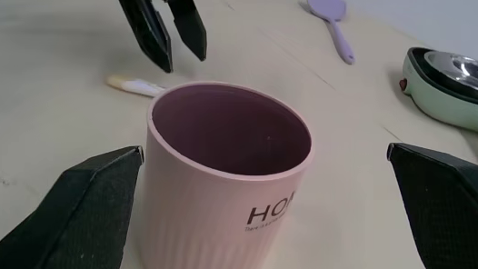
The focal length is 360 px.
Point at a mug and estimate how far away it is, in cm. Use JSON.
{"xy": [225, 192], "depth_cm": 14.8}
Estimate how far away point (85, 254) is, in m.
0.07
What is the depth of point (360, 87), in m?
0.49
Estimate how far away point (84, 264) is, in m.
0.07
